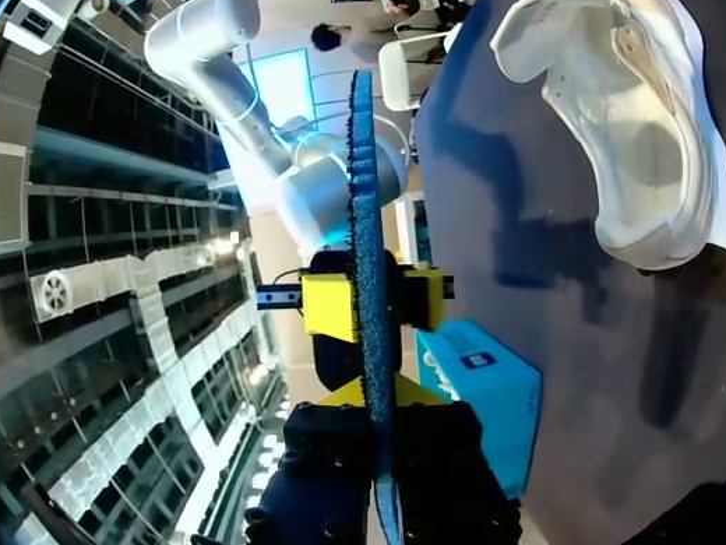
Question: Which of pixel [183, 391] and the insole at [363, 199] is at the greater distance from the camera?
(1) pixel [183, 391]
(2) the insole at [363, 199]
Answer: 1

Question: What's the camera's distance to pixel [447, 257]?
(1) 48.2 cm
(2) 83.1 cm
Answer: 2

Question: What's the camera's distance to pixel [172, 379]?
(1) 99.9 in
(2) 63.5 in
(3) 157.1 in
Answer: 3

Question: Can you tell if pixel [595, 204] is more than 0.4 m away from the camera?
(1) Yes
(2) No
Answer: 2

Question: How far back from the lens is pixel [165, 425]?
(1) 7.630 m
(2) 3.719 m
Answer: 2

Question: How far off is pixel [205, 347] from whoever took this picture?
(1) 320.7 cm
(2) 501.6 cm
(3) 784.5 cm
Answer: 2

